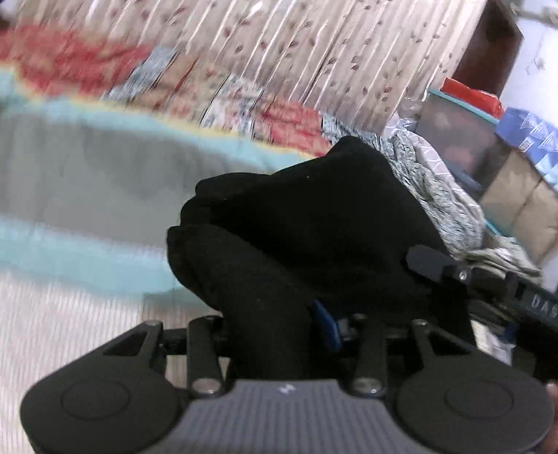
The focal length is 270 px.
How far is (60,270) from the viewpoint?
26.4 centimetres

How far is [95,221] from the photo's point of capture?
35.3 centimetres

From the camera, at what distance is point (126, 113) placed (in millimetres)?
466

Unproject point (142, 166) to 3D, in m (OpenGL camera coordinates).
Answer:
(-0.247, 0.112, -0.446)

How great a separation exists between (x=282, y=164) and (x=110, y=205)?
34.9cm

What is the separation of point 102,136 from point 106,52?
0.495 metres

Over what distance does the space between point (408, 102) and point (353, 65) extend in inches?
14.77

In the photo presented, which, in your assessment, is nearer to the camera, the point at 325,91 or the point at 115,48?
the point at 115,48

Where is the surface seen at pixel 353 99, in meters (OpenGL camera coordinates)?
(0.369, 0.646, -1.243)

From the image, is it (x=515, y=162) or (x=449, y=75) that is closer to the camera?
(x=515, y=162)

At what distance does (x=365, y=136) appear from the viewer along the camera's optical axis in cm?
110.0

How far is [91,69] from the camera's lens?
1.833 feet

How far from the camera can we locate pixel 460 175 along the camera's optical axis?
94.0cm

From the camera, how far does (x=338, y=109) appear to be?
127.1 cm

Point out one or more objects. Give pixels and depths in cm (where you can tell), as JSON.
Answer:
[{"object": "black pants", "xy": [298, 227]}, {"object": "patterned curtain", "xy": [298, 37], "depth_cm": 98.7}, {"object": "red floral quilt", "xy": [68, 63]}]

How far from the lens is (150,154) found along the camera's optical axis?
1.487ft

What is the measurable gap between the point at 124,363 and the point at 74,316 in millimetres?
260
